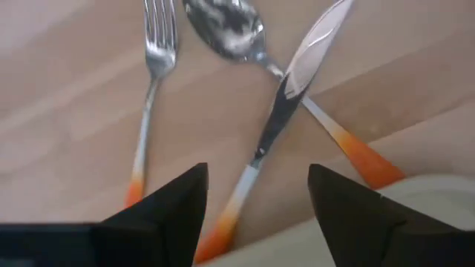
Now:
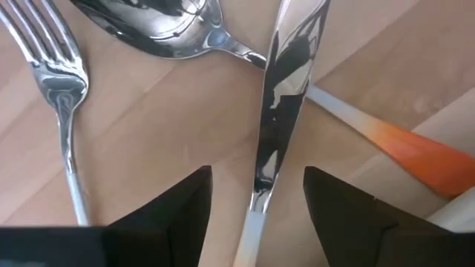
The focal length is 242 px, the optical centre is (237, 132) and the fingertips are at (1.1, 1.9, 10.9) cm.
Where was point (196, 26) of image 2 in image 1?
[248, 45]
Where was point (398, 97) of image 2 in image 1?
[361, 119]
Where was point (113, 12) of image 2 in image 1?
[207, 26]
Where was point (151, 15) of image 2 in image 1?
[226, 33]
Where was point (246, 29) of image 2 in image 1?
[277, 53]
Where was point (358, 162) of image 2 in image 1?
[327, 157]
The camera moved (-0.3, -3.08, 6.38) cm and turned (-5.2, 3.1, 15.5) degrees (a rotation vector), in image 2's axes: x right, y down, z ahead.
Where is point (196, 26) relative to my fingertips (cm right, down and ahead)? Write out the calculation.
Same point in image 1: (248, 45)
Lens distortion: small
Corrected for the turn = (248, 45) rotated by (5.2, -3.1, -15.5) degrees = (208, 21)
Shift in x = 208 - 196 = 12 px
Pixels from centre = 208 - 237 = -29 px
Depth = (focal length × move right - pixels from centre × move ahead) / shift = (242 × (-0.3) - (-29) × 6.38) / 12 = (-72.6 - (-185.02)) / 12 = 112.42 / 12 = 9.4 cm
Right of the camera = (x - centre x) × depth / focal length = (196 - 237) × 9.4 / 242 = -1.6 cm
Down from the camera = (y - centre y) × depth / focal length = (26 - 132) × 9.4 / 242 = -4.1 cm
From the fingertips = (right, down, depth) - fingertips = (-1.6, -4.1, 9.4) - (1.1, 1.9, 10.9) = (-2.7, -6.0, -1.5) cm
Between the fingers? no
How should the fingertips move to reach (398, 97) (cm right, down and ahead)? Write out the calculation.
Same point in image 1: (361, 119)
Lens distortion: small
Corrected for the turn = (361, 119) rotated by (5.2, -3.1, -15.5) degrees = (336, 67)
Shift in x = 336 - 398 = -62 px
Pixels from centre = 336 - 237 = 99 px
Depth = (focal length × move right - pixels from centre × move ahead) / shift = (242 × (-0.3) - 99 × 6.38) / (-62) = (-72.6 - 631.62) / (-62) = -704.22 / (-62) = 11.4 cm
Right of the camera = (x - centre x) × depth / focal length = (398 - 237) × 11.4 / 242 = 7.6 cm
Down from the camera = (y - centre y) × depth / focal length = (97 - 132) × 11.4 / 242 = -1.6 cm
From the fingertips = (right, down, depth) - fingertips = (7.6, -1.6, 11.4) - (1.1, 1.9, 10.9) = (6.5, -3.5, 0.5) cm
Between the fingers? no
